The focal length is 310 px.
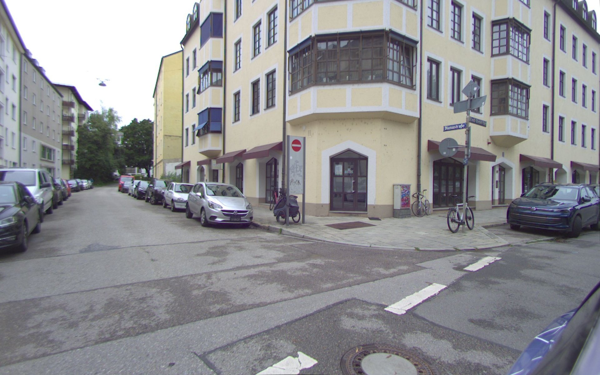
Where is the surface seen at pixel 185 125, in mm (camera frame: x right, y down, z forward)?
(-10721, -5484, 30169)

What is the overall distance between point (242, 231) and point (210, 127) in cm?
1377

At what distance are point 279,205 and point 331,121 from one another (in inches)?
158

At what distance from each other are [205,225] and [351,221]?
5054 mm

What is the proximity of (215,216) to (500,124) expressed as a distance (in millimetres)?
16060

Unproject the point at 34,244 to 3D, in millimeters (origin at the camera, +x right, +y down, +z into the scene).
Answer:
(-6004, 1329, 7120)

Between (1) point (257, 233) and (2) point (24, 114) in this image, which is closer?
(1) point (257, 233)

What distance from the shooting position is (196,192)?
1157cm

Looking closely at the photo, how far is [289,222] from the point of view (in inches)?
430

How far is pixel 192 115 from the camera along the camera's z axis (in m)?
28.1

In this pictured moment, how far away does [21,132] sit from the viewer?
109ft

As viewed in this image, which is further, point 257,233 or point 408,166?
point 408,166

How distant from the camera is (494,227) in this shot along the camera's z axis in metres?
11.0

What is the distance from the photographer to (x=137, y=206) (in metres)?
17.0

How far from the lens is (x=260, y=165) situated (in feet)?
56.2

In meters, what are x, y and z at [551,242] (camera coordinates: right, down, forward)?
(7.10, 1.56, 8.62)

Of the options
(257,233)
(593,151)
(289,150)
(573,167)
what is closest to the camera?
(257,233)

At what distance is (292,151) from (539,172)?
845 inches

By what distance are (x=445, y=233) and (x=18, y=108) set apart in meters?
41.7

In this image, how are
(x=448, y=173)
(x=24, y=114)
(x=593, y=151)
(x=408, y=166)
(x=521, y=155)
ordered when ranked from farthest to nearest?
(x=24, y=114), (x=593, y=151), (x=521, y=155), (x=448, y=173), (x=408, y=166)

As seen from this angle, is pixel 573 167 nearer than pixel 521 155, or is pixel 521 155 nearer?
pixel 521 155

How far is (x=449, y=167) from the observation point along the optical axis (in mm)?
15743

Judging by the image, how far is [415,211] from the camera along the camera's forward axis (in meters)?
13.5
